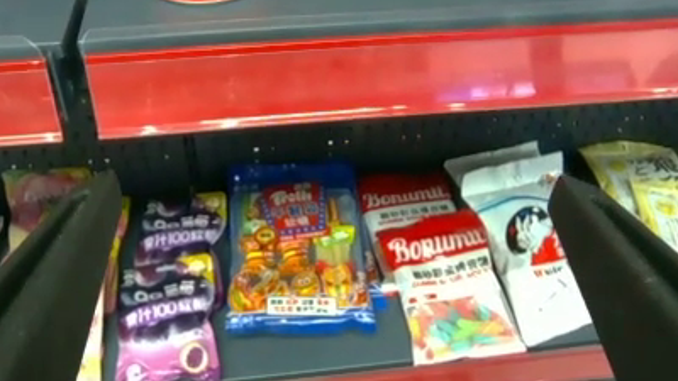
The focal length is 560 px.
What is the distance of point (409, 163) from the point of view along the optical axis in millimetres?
763

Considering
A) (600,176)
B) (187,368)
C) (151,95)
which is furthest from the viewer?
(600,176)

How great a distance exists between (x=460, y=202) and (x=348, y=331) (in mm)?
224

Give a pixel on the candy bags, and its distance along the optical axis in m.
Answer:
[297, 249], 0.630 m

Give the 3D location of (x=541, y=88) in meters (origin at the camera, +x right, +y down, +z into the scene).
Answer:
(0.119, -0.060, 0.339)

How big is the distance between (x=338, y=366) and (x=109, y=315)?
25.5cm

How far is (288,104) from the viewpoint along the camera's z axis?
1.044ft

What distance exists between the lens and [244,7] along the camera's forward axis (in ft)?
1.02

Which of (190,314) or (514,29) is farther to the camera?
(190,314)

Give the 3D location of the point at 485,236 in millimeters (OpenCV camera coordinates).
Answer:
(171, 55, 662)

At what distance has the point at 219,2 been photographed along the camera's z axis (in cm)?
31.3

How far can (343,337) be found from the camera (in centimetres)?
59.1

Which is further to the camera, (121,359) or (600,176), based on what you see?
(600,176)

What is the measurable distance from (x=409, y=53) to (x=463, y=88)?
0.04m

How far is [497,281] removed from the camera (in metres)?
0.65

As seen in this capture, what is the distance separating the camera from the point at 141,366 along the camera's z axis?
0.54 m

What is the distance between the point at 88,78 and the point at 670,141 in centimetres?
82.0

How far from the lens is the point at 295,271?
24.16 inches
